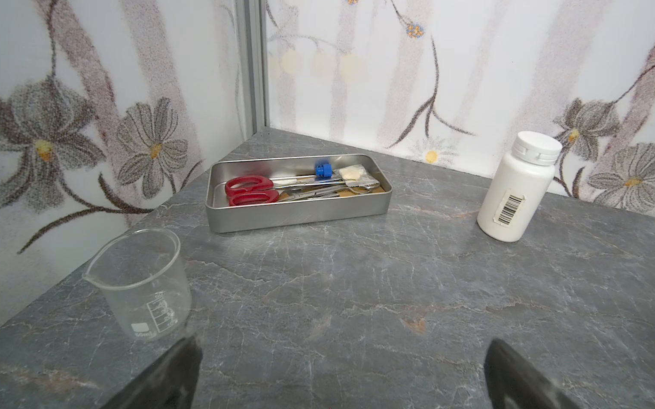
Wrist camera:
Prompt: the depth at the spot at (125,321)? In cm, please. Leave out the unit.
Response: 19.9

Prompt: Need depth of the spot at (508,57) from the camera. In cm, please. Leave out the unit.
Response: 38.5

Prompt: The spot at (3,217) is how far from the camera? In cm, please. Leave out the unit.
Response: 24.0

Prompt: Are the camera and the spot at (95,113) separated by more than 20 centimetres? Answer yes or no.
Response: yes

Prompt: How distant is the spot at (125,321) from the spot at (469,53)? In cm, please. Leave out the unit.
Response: 48.0

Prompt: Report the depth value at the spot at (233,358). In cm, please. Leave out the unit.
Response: 20.7

